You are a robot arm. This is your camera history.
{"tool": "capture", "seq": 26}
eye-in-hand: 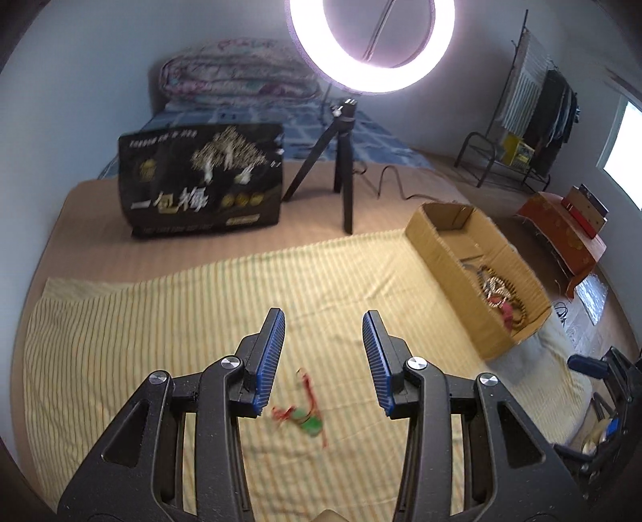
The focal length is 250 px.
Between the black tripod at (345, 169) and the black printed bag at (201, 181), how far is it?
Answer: It's about 20.6 centimeters.
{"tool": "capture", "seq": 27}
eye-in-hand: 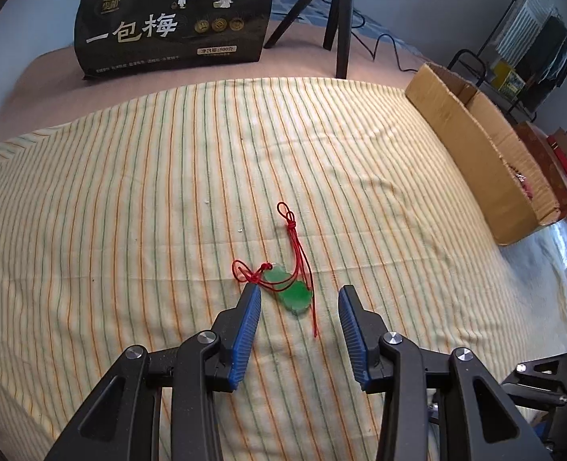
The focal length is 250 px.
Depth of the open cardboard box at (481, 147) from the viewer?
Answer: Around 19.1 centimeters.
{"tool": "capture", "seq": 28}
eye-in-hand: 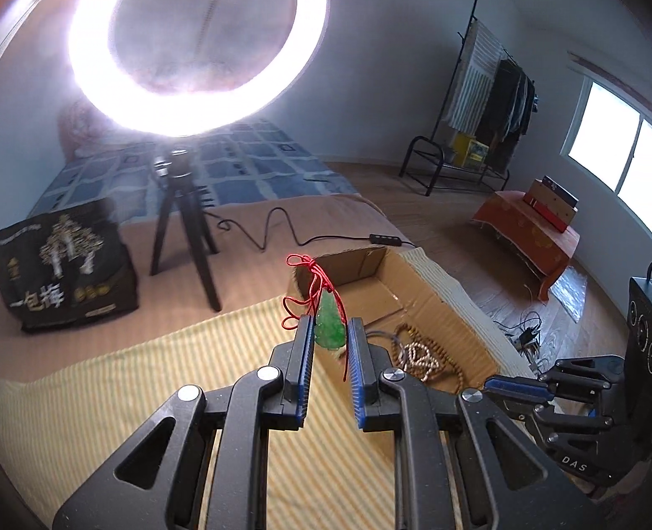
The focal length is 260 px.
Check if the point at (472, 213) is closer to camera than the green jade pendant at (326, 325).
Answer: no
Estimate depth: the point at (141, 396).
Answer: Looks like 19.9 centimeters.
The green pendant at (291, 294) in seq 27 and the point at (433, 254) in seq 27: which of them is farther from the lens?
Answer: Looks like the point at (433, 254) in seq 27.
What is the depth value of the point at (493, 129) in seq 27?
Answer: It's about 27.8 centimeters away.
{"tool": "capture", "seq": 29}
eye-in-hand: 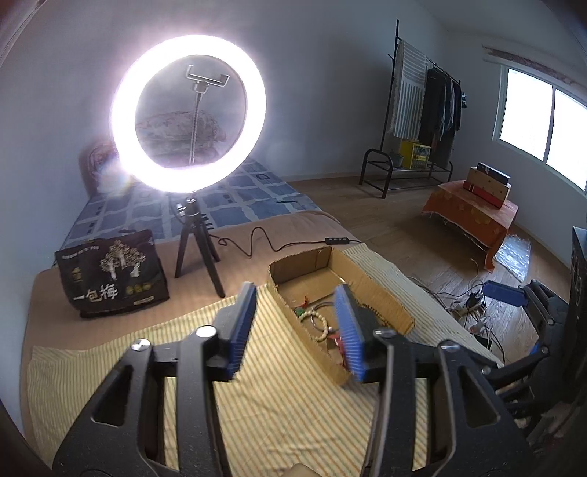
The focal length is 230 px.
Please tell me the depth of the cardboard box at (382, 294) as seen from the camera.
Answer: Around 40.7 centimeters.
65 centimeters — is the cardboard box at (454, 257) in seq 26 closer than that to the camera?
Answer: yes
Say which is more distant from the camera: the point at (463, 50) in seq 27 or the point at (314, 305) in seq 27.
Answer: The point at (463, 50) in seq 27 sits farther back.
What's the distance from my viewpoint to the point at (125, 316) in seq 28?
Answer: The depth is 26.6 centimeters.
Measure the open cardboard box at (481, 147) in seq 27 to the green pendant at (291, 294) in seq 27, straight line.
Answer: It comes to 24.7 centimeters.
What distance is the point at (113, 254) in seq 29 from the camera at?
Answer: About 32.4 centimeters from the camera.
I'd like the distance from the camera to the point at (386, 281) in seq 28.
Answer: The camera is 40.4 centimeters from the point at (386, 281) in seq 28.
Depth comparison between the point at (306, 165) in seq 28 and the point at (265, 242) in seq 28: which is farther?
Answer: The more distant is the point at (306, 165) in seq 28.
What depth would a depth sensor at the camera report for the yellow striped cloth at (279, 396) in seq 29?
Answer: The yellow striped cloth at (279, 396) in seq 29 sits about 27.1 centimeters away.
